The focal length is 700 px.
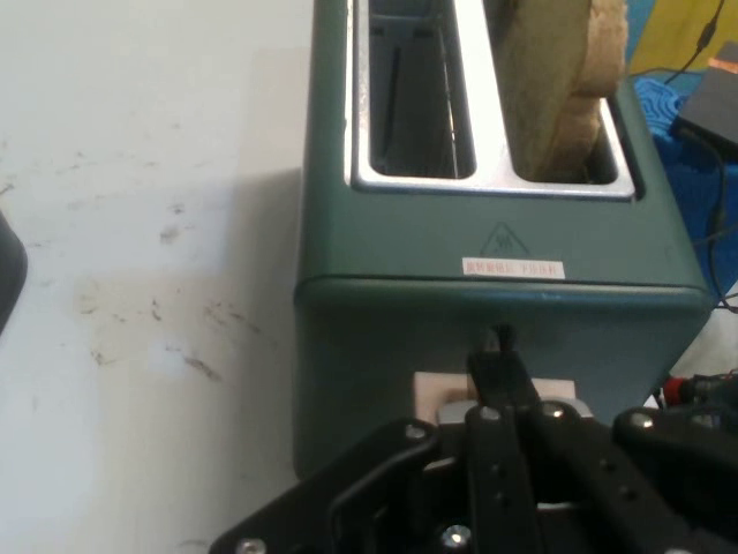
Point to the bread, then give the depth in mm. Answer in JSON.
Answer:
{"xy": [566, 80], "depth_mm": 248}

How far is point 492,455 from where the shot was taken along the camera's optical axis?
121 mm

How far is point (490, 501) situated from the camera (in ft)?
0.357

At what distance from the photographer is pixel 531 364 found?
226mm

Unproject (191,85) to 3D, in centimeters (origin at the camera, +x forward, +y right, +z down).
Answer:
(48.2, -12.2, -13.1)

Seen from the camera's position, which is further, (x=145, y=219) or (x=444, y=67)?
(x=145, y=219)

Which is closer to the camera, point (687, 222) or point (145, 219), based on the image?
point (145, 219)

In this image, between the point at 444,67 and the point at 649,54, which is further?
the point at 649,54

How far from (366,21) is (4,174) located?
10.21 inches

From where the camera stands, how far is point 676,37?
1.110 m

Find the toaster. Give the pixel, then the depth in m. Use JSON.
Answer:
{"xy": [496, 230], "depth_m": 0.215}

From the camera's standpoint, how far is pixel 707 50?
113.1 cm

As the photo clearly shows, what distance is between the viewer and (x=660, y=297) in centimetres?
20.6

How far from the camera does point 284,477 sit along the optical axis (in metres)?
0.321

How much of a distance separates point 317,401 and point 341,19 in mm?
154

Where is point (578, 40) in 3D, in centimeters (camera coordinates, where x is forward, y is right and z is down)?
(24.2, 7.2, -8.1)

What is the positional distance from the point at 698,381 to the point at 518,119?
1.759ft

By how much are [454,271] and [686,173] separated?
0.703 metres

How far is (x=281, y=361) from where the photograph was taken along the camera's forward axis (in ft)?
1.171

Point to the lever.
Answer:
(432, 394)
